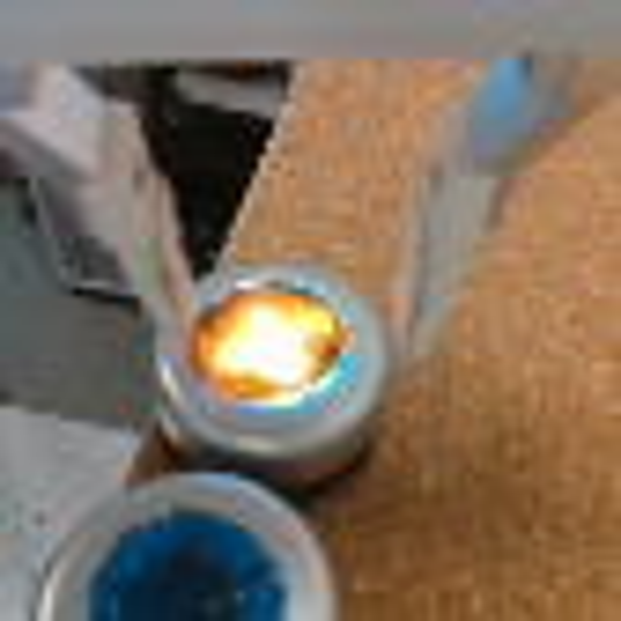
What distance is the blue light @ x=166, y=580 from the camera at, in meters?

0.169

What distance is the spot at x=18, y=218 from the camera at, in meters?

2.177

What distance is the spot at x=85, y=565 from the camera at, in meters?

0.175

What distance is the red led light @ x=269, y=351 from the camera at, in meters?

0.212

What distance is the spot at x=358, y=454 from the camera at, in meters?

0.240

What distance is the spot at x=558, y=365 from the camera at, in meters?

0.264

